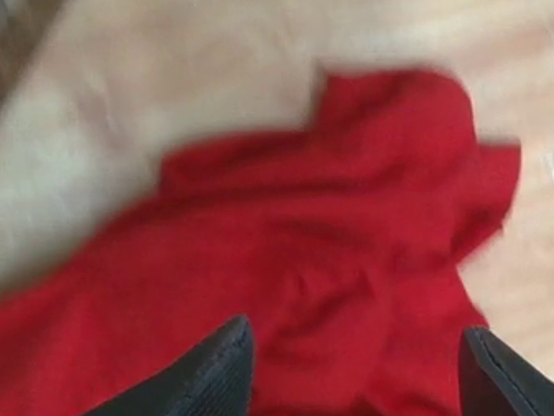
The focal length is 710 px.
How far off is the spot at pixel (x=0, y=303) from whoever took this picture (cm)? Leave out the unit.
26.7

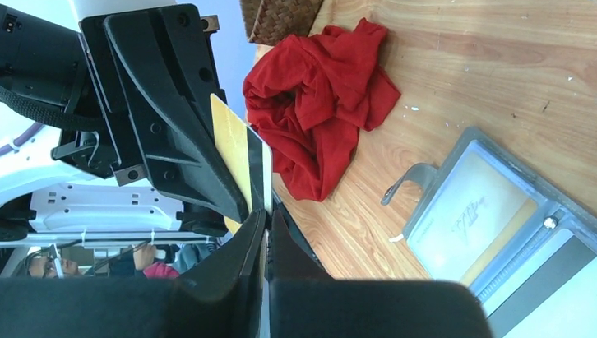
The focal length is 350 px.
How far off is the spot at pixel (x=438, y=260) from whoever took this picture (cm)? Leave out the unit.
25.1

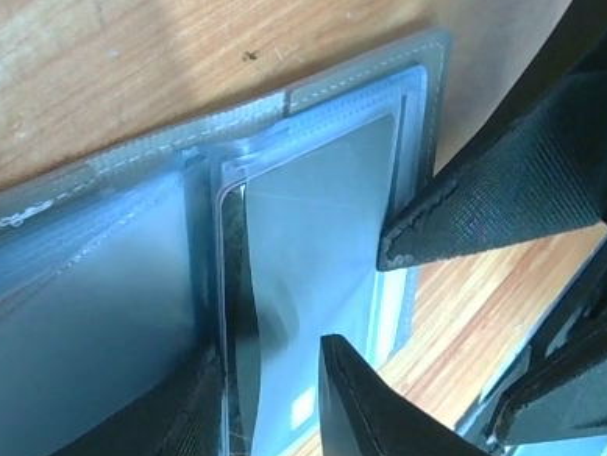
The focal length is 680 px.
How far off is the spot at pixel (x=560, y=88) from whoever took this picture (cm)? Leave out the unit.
16.3

